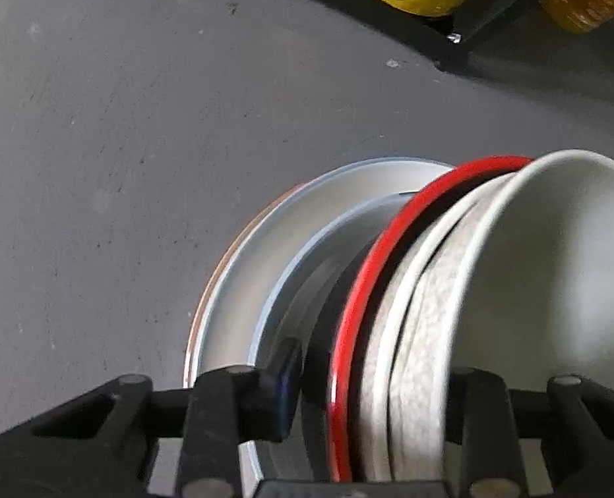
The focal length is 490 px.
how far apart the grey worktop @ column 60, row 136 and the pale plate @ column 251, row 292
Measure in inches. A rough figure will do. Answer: 5 in.
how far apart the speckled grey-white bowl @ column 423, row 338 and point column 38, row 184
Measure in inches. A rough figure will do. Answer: 7 in.
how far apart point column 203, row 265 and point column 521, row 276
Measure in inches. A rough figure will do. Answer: 5 in.
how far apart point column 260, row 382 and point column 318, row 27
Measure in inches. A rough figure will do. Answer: 9 in.
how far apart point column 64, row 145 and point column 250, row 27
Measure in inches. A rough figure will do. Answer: 5 in.
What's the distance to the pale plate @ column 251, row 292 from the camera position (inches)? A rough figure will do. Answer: 7 in.
